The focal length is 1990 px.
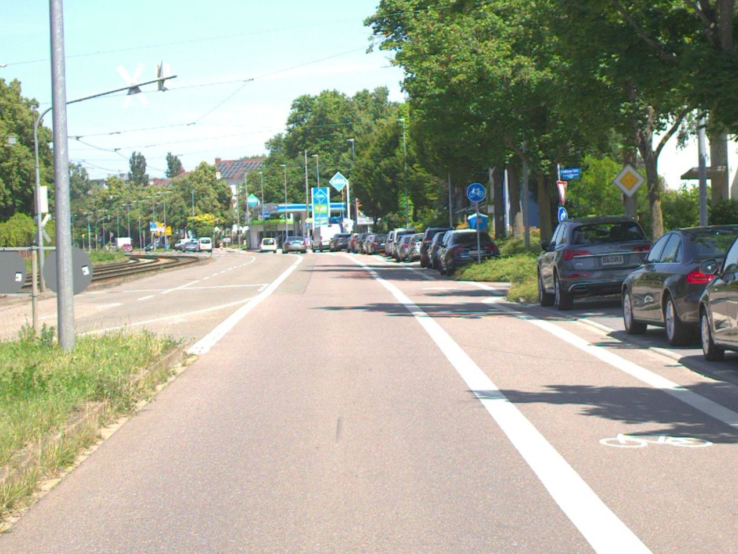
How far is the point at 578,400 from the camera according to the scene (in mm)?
17137

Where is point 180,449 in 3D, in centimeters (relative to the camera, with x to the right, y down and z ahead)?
(-128, 116, 1353)

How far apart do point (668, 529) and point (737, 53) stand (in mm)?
24530

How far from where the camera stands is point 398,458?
1279 cm

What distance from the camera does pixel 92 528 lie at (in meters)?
10.0

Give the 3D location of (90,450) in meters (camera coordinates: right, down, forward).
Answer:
(-1.82, 1.13, 13.06)

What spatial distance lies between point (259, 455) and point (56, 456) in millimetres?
1632

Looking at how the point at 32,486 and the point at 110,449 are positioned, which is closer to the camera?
the point at 32,486

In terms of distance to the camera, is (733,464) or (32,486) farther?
(733,464)

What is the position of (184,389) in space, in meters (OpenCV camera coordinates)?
(-1.71, 1.04, 18.57)

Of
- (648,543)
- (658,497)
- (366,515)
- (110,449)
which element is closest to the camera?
(648,543)

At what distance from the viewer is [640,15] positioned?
117ft

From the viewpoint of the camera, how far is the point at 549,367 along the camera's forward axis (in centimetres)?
2107

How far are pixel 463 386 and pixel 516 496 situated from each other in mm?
7650

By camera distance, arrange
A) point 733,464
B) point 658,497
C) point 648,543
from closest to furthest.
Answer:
point 648,543
point 658,497
point 733,464

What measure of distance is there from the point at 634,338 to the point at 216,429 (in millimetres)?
12789

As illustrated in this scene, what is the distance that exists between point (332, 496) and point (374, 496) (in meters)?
0.24

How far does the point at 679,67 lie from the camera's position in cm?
3524

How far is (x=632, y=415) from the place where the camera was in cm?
1594

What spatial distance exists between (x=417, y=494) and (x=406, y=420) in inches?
165

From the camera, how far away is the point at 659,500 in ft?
36.3

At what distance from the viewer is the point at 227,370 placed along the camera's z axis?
68.5 feet

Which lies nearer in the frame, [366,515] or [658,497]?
[366,515]
